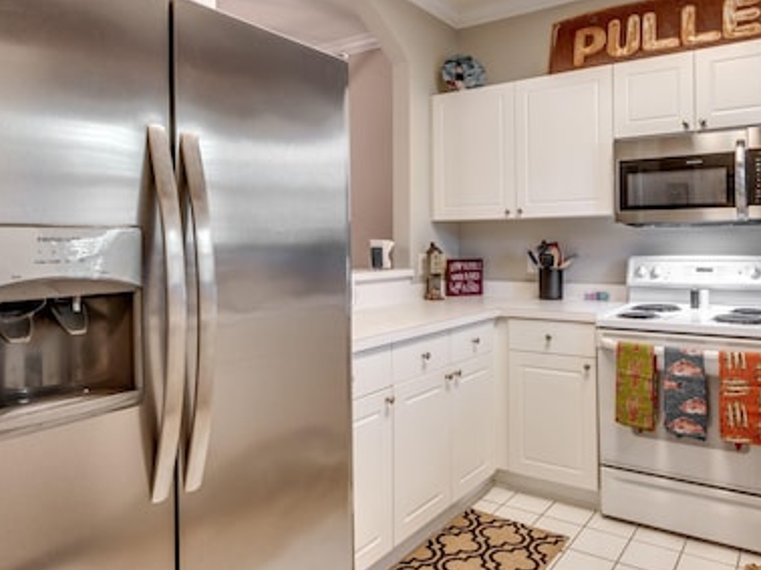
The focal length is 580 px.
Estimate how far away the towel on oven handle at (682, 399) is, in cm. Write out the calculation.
Edge pixels: (685, 348), (685, 439)
Physical size ≈ 36.1 cm
Size in pixels = 439 − 348 = 91 px
Distance from the camera = focal length × physical size ÷ size in pixels = 580 × 36.1 ÷ 91 = 230.1 cm
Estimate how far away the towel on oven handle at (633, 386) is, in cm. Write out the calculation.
Edge pixels: (636, 342), (636, 432)
Physical size ≈ 36.8 cm
Size in pixels = 432 − 342 = 90 px
Distance from the camera = focal length × physical size ÷ size in pixels = 580 × 36.8 ÷ 90 = 237.2 cm
